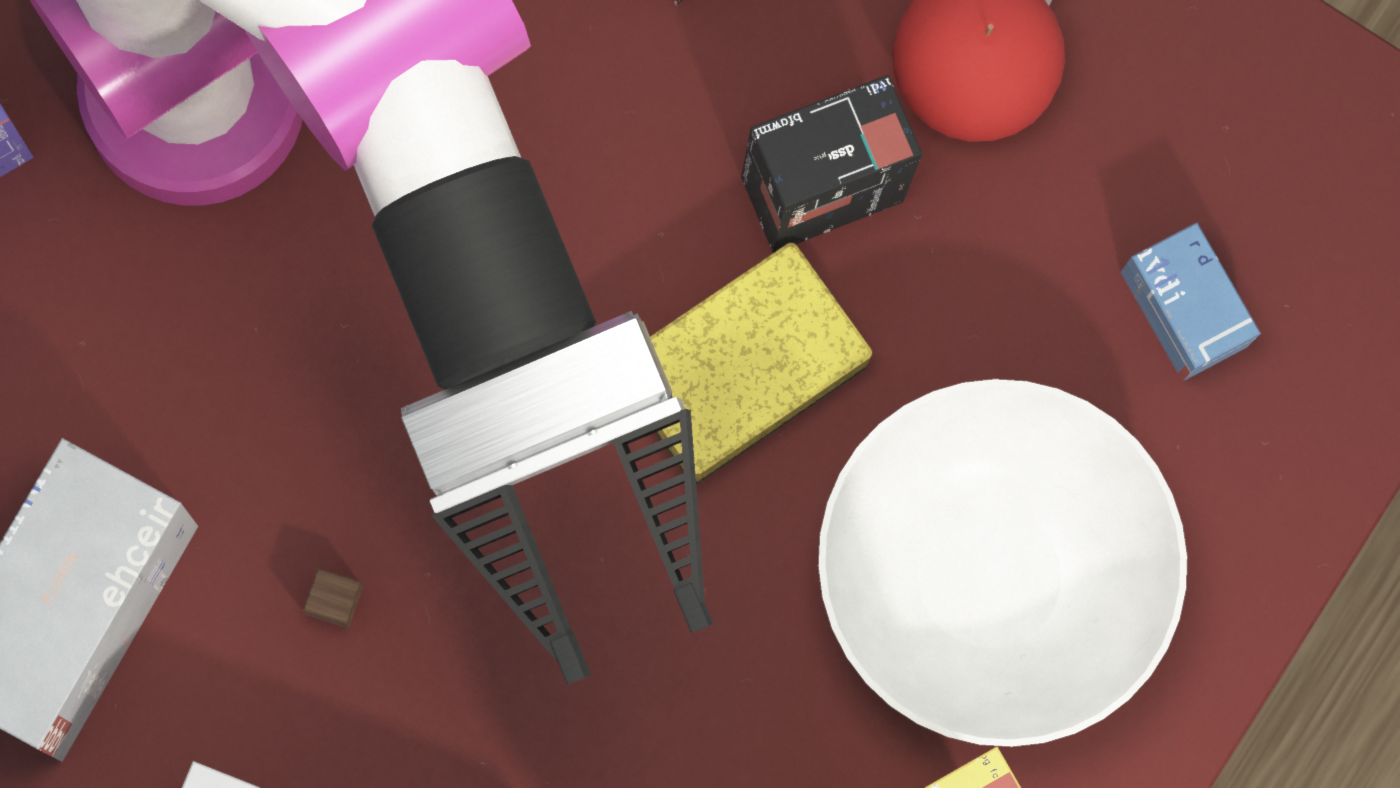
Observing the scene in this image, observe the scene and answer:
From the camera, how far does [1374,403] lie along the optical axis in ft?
5.374

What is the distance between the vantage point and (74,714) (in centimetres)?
155.1

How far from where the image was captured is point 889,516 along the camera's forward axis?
5.271 ft

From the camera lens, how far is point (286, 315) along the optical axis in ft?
5.336

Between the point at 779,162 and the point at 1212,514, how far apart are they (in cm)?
27.6

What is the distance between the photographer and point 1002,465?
5.299ft

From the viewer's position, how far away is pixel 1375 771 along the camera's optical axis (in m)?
2.304

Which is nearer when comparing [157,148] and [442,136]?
[442,136]

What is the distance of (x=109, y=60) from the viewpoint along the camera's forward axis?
57.21 inches

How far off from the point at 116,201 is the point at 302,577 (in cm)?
20.5

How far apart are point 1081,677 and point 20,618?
0.489 m

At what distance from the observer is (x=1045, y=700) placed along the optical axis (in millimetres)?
1584

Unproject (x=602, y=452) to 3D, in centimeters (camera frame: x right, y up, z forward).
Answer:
(-4.7, -2.8, 162.0)

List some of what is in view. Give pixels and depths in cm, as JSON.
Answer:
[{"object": "sponge", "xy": [756, 357], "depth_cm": 159.9}, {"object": "cube", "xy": [333, 598], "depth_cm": 158.1}]

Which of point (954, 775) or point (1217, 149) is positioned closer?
point (954, 775)

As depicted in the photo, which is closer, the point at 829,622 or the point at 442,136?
the point at 442,136

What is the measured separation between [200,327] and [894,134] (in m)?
0.347

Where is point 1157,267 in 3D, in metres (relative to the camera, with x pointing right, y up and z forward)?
(0.217, 0.060, 1.610)
